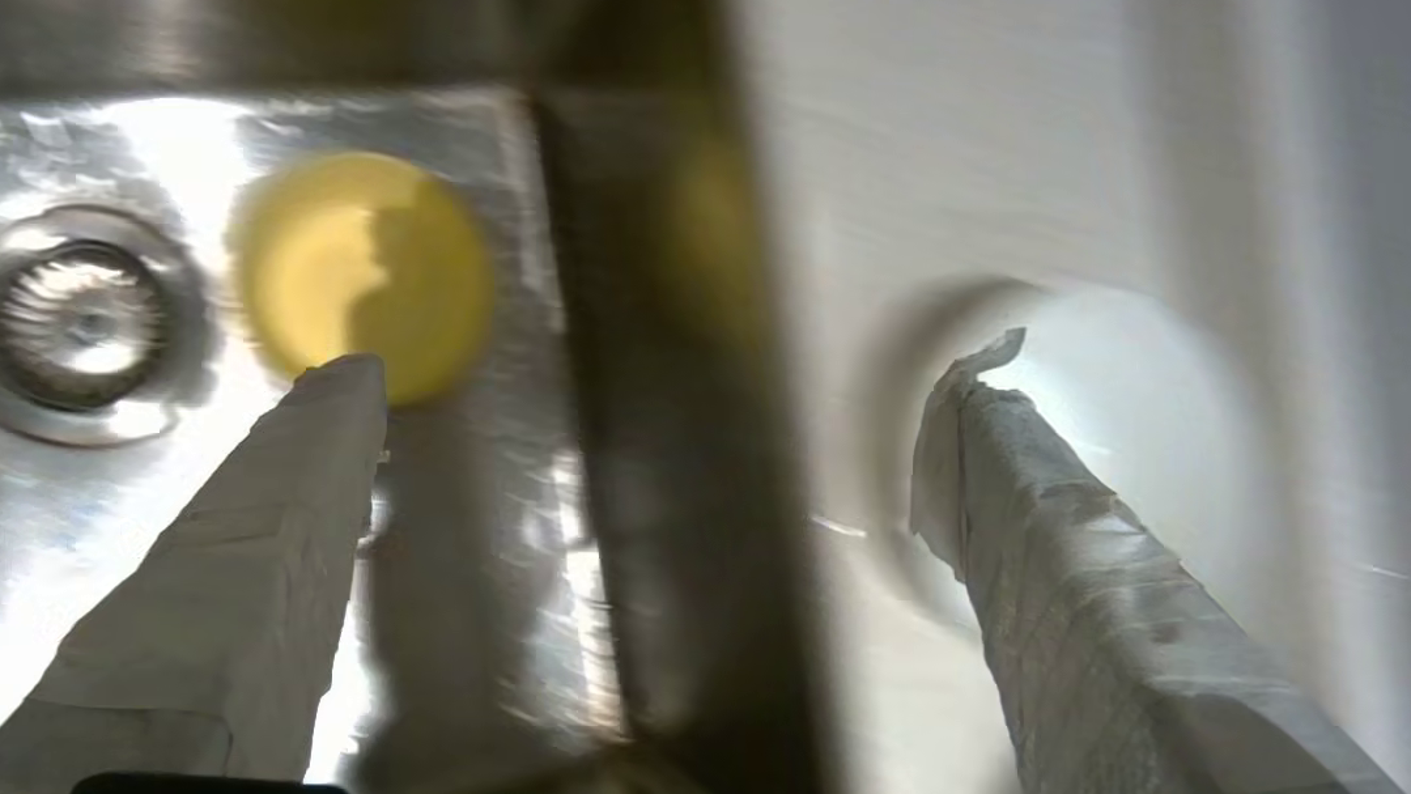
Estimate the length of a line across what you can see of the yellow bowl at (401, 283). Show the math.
Actual size: about 13.9 cm
Opposite edges: (232, 239), (494, 307)
Apparent size = sqrt((494 - 232)^2 + (307 - 239)^2) = 271 px
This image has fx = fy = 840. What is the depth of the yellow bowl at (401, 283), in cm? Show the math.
Distance = focal length * actual size / apparent size = 840 * 13.9 / 271 = 43.1 cm
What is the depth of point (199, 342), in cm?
42.9
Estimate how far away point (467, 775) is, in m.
0.44
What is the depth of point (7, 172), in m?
0.41
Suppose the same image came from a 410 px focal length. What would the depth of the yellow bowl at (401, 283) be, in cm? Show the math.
Distance = focal length * actual size / apparent size = 410 * 13.9 / 271 = 21.0 cm
